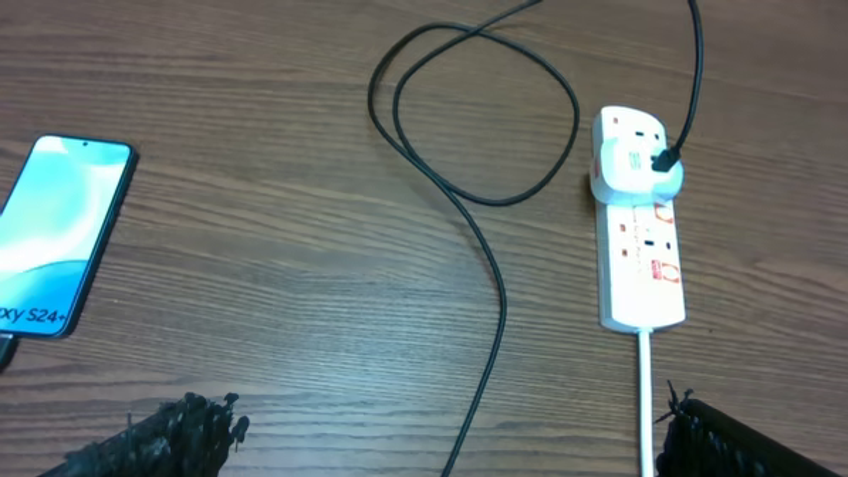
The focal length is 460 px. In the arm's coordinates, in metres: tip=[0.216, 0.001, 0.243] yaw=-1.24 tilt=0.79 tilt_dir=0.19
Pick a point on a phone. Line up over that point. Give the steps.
Phone: pixel (61, 207)
Spot straight below the gripper: (401, 421)
Offset right in the picture ≈ -0.266 m
Offset up in the picture ≈ 0.149 m
Picture right, in the arm's axes = (cos(yaw), sin(yaw)) = (cos(-1.24), sin(-1.24)) = (0.325, -0.946)
Picture up, in the arm's axes = (-sin(yaw), cos(yaw)) = (0.946, 0.325)
Move = offset right · picture right + offset up · picture up = -0.266 · (0.325, -0.946) + 0.149 · (0.946, 0.325) = (0.055, 0.300) m
Goal = tip + move = (0.216, 0.001) + (0.055, 0.300) = (0.271, 0.301) m
Length of the move = √(0.055² + 0.300²) = 0.305 m
Lined up already (within 0.02 m)? 0.305 ≥ 0.02, so no
